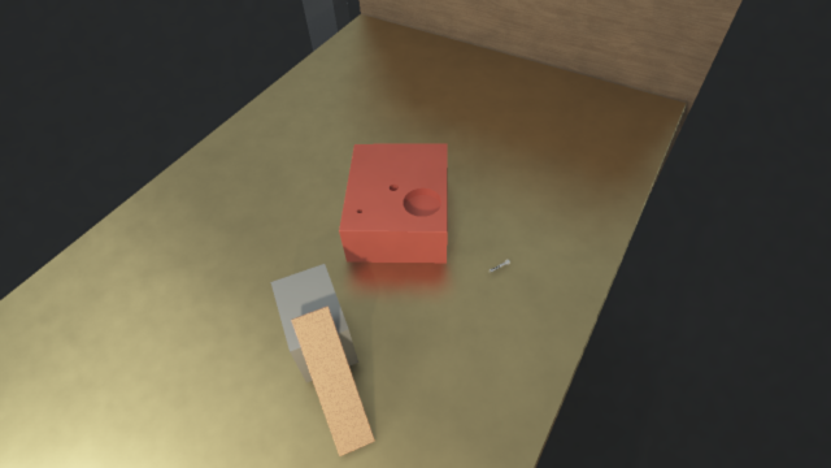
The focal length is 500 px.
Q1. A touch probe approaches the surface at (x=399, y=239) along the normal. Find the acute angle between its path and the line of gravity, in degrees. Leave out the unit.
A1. 90

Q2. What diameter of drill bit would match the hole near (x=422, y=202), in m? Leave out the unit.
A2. 0.05

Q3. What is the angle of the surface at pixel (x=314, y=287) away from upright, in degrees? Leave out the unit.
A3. 90

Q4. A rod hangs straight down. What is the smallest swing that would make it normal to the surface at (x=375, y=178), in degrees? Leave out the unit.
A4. 0

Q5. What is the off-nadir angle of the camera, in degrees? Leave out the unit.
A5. 39

